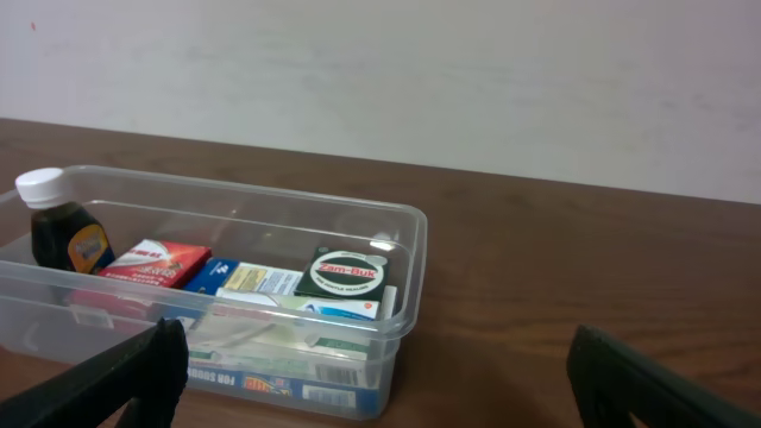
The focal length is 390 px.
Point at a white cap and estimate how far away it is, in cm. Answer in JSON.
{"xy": [41, 183], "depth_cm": 28.3}
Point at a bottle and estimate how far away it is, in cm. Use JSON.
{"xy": [69, 241], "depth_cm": 30.4}
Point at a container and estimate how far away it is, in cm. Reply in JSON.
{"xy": [263, 225], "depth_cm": 34.2}
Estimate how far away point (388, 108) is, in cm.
58.6
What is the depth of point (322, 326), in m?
0.207
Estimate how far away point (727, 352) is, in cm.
31.6
